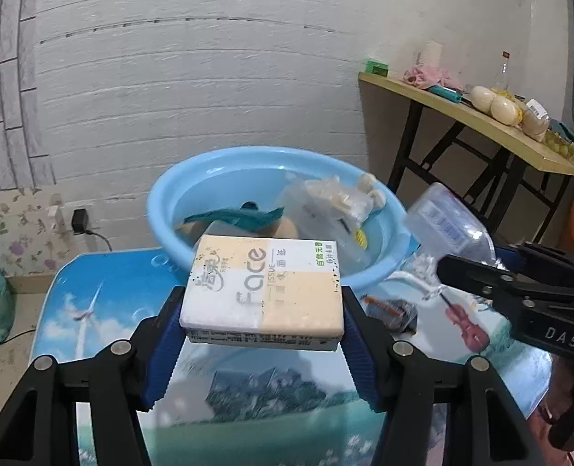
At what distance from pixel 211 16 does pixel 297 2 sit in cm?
22.2

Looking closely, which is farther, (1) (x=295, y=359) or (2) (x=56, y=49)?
(2) (x=56, y=49)

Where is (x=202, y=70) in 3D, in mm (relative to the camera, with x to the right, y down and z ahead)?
(-199, -395, 583)

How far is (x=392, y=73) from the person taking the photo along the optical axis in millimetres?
758

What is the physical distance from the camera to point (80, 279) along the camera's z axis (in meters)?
0.258

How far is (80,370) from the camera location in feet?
0.193

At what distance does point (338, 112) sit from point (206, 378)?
0.788 meters

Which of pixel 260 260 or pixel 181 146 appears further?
pixel 181 146

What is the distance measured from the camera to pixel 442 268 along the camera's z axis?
15.8 cm

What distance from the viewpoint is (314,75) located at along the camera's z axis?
69.0 cm

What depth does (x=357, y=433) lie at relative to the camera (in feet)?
0.588

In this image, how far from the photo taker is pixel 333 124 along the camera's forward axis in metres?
0.810

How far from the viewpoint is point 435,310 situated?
0.296 metres

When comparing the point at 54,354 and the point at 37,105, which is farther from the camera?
the point at 37,105

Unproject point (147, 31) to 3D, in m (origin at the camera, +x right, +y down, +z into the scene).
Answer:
(-0.309, -0.463, 0.469)

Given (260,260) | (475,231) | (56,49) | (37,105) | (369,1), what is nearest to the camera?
(260,260)

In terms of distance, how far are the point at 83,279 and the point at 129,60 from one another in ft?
1.751

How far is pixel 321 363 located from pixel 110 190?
0.725m

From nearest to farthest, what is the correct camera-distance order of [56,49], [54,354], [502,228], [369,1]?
[54,354]
[56,49]
[369,1]
[502,228]

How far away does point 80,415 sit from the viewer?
5.73 inches

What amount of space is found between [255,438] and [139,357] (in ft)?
0.516

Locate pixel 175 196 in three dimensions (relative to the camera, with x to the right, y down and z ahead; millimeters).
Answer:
(-117, -38, 279)

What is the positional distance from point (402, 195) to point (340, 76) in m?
0.602
